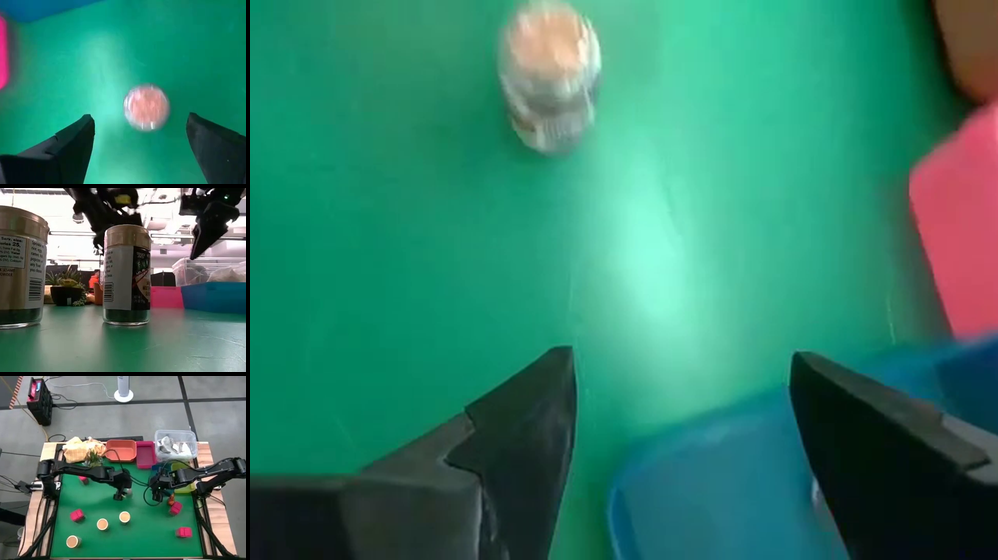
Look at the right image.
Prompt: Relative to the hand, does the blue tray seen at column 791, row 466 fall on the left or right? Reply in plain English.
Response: Relative to the end effector, the blue tray seen at column 791, row 466 falls on the right.

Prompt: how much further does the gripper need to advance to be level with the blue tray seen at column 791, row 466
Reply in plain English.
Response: Ignoring sideways offset, the blue tray seen at column 791, row 466 is ahead of the fingertips along the gripper's pointing direction by 3.7 inches.

